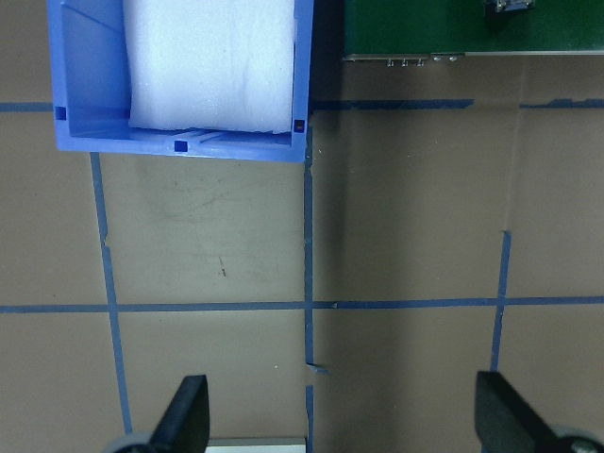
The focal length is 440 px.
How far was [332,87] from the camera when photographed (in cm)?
48.0

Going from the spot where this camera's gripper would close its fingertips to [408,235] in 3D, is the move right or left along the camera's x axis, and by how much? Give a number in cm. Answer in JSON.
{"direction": "right", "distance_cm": 11.2}

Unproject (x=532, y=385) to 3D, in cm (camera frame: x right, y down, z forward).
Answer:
(30.3, 20.9, 58.1)

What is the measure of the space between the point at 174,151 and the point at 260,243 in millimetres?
195

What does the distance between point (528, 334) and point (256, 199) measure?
1.272ft

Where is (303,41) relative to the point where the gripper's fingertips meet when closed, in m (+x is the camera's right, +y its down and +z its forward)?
(-0.013, -0.202, 0.179)

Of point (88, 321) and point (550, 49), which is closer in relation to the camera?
point (550, 49)

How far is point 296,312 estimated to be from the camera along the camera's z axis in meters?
0.547

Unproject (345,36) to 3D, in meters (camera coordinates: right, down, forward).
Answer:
(0.038, -0.177, 0.403)

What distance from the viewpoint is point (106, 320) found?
0.544 metres

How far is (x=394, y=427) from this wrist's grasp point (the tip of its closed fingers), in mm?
492

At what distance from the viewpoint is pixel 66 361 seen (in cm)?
55.7

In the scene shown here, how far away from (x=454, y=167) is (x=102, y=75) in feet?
1.245

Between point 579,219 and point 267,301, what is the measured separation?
15.39 inches

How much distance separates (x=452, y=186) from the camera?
51.1cm

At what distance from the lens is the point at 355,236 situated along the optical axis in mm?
524

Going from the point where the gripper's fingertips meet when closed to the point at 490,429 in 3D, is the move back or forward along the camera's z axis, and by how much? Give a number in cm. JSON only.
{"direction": "back", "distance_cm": 2.6}

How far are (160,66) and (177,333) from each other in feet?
1.035

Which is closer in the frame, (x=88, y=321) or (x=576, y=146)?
(x=576, y=146)

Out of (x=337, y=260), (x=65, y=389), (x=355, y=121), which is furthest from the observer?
(x=65, y=389)

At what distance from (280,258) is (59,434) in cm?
38.7

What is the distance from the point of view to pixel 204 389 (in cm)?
14.2

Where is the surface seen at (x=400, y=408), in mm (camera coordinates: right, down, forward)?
(128, 240, 584)

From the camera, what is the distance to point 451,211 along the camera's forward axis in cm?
51.9

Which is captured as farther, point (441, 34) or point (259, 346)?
point (259, 346)

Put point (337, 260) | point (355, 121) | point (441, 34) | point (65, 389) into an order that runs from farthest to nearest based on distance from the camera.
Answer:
point (65, 389) → point (337, 260) → point (355, 121) → point (441, 34)

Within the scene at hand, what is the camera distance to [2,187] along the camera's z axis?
0.499 meters
